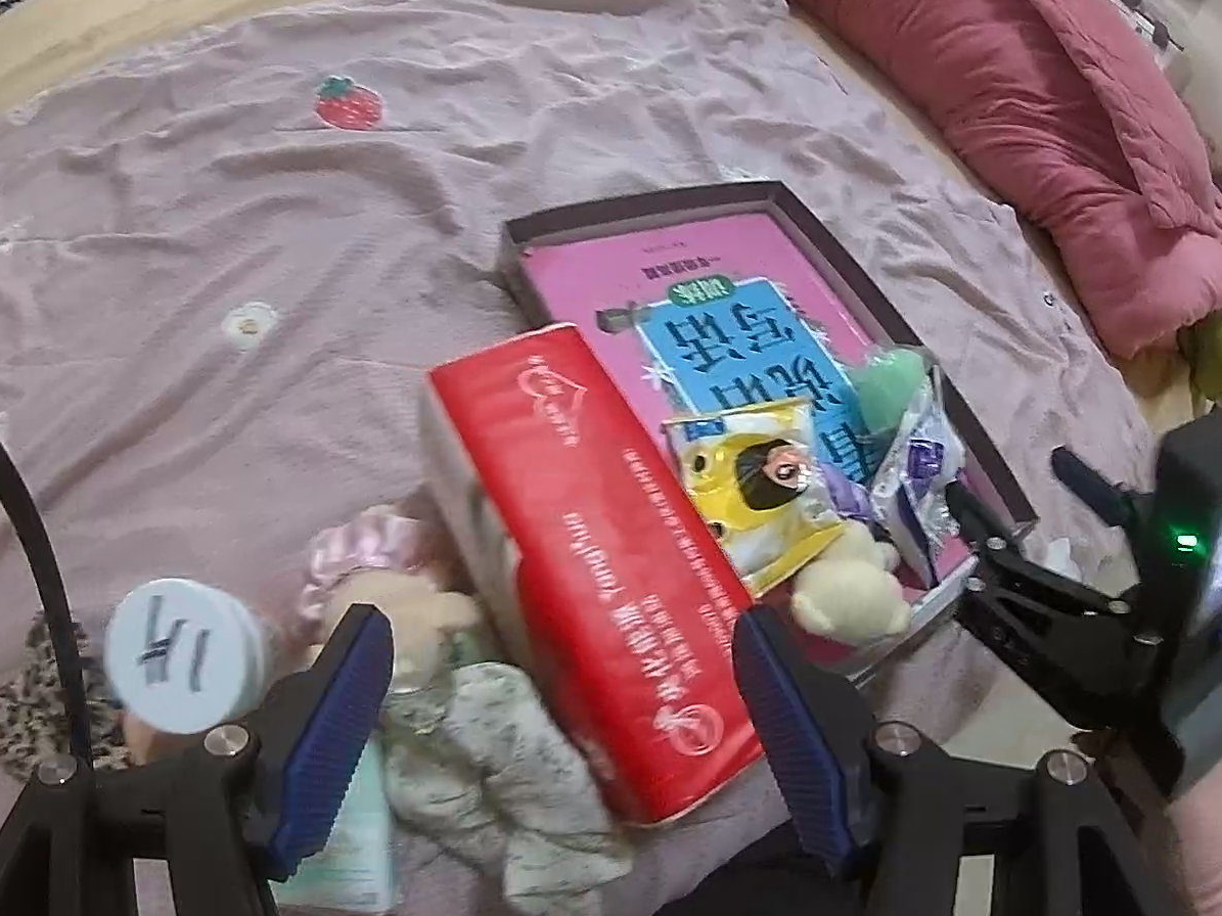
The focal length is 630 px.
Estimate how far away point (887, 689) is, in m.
0.274
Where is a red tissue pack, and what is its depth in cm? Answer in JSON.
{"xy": [612, 591], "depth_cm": 19.7}
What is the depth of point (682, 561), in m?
0.207
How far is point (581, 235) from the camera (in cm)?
38.0
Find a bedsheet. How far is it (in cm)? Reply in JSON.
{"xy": [191, 181], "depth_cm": 37.2}
